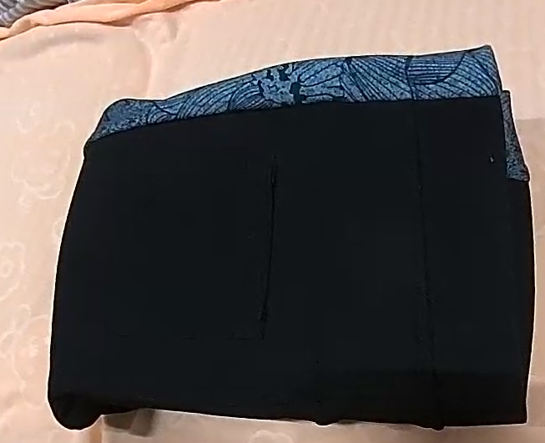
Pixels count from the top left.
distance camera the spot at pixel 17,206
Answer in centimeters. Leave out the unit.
44.7

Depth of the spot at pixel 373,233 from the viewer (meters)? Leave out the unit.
0.249

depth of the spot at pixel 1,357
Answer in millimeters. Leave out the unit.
401

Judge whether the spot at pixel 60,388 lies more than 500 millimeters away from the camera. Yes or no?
No.

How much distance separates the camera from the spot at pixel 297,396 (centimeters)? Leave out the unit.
24.4

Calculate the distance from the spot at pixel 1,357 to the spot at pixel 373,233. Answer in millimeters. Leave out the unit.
342

